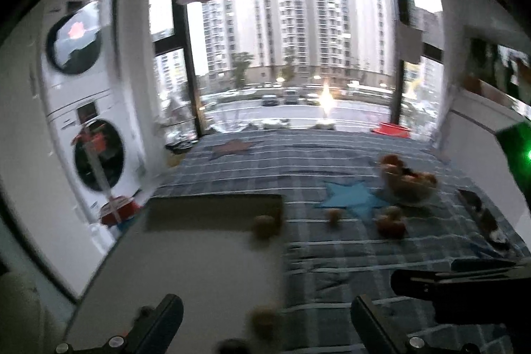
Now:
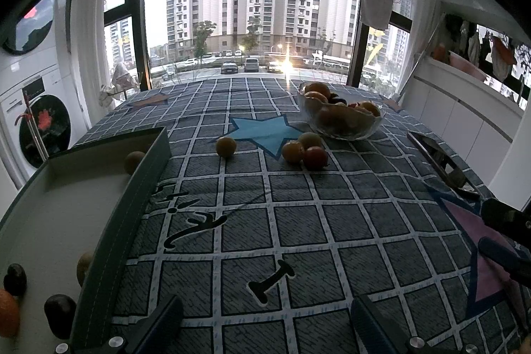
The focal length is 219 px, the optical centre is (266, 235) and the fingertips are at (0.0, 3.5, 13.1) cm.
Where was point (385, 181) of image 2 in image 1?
[442, 243]
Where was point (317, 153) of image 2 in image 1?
[400, 226]
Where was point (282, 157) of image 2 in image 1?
[375, 227]
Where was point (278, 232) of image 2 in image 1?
[382, 288]
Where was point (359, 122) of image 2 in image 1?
[423, 192]
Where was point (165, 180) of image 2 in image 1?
[291, 243]
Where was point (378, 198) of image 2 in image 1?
[439, 258]
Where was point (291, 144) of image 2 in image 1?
[383, 218]
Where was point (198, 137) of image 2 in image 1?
[302, 201]
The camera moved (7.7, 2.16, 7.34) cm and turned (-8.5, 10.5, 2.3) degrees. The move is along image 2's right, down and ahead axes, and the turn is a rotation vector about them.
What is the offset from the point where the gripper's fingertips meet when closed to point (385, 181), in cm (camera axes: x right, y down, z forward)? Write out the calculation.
In image 1: (442, 243)
Lens distortion: too large to triangulate
Estimated depth ~ 20.2 cm
Right of the camera ~ 12.6 cm
Down from the camera ~ -5.6 cm
From the fingertips = (right, down, depth) - fingertips = (12.6, -5.6, 20.2) - (0.0, 3.5, 13.1) = (12.6, -9.1, 7.1) cm
Is that point where the fingertips would close? no
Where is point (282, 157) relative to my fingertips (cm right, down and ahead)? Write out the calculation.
In image 1: (375, 227)
Lens distortion: too large to triangulate
Estimated depth ~ 21.5 cm
Right of the camera ~ 1.7 cm
Down from the camera ~ -7.9 cm
From the fingertips = (right, down, depth) - fingertips = (1.7, -7.9, 21.5) - (0.0, 3.5, 13.1) = (1.7, -11.4, 8.4) cm
Is that point where the fingertips would close? no
